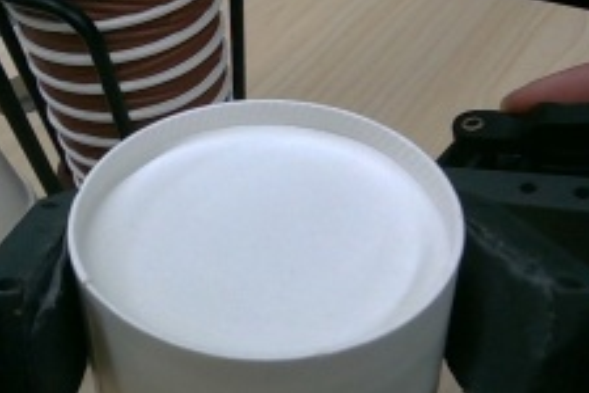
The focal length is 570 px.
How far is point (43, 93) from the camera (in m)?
0.25
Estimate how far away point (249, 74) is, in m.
0.36
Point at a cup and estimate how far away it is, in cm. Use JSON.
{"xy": [265, 224], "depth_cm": 8.3}
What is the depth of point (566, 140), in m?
0.13
